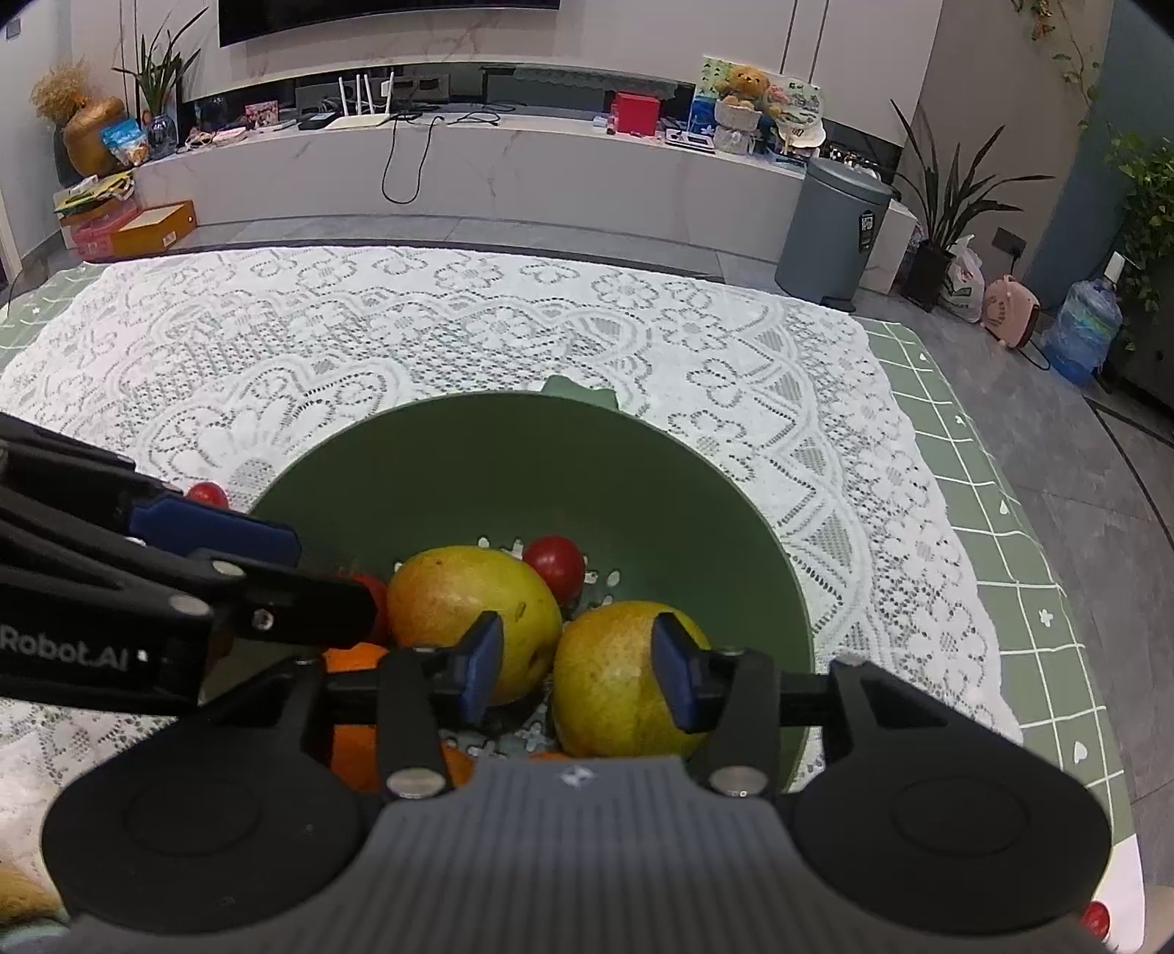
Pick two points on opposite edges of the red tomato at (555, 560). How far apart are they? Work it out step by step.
Actual span ≈ 3.0 cm
Opposite edges: (538, 539), (581, 591)
Span in pixels = sqrt((581 - 538)^2 + (591 - 539)^2) = 67 px
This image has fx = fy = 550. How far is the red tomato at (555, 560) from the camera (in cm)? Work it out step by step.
Depth = focal length * actual span / span in pixels = 550 * 3.0 / 67 = 24.6 cm
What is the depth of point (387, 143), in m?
1.358
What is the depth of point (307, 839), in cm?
4.3
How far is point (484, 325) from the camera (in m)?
0.404
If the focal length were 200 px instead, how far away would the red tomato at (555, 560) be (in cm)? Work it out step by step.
Depth = focal length * actual span / span in pixels = 200 * 3.0 / 67 = 9.0 cm
